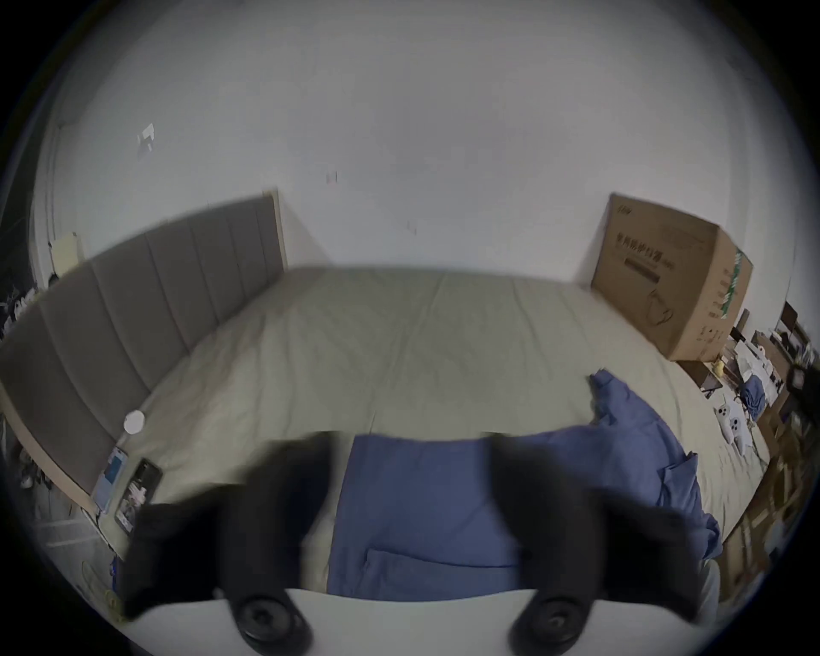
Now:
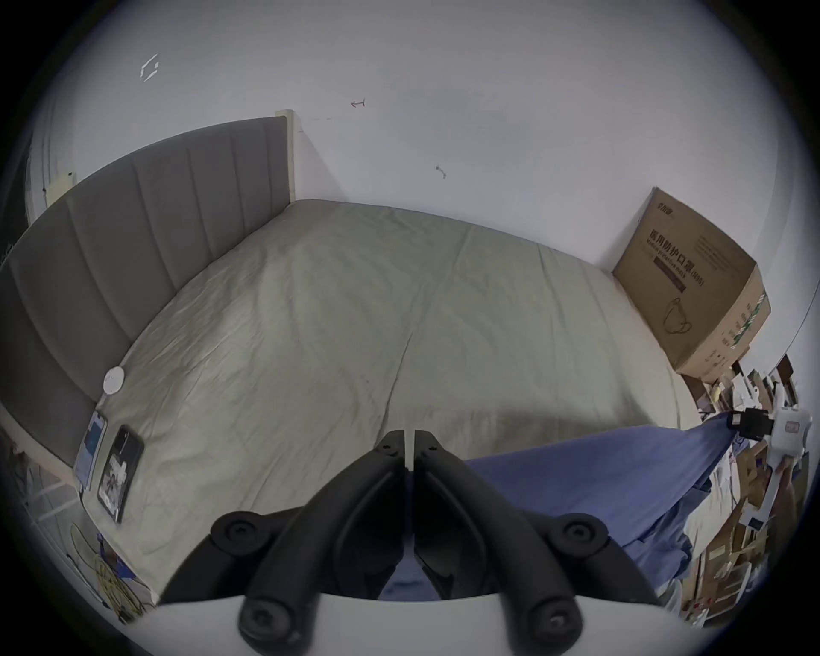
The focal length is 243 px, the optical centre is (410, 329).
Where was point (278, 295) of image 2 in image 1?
[277, 350]
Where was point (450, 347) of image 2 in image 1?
[425, 377]
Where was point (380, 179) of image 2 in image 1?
[359, 241]
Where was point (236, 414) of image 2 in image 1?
[244, 444]
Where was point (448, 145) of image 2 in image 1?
[413, 201]
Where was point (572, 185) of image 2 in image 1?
[531, 213]
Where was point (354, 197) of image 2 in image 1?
[339, 261]
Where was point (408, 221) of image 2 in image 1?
[388, 276]
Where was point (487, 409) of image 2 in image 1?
[460, 424]
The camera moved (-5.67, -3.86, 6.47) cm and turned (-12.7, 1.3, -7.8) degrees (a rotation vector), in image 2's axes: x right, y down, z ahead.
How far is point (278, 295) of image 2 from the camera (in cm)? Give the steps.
Match in image 1: (277, 350)
Lens distortion: too large to triangulate
Estimated depth: about 43.7 cm
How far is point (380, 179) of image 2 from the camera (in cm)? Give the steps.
Match in image 1: (359, 241)
Lens distortion: too large to triangulate
Estimated depth: about 78.0 cm
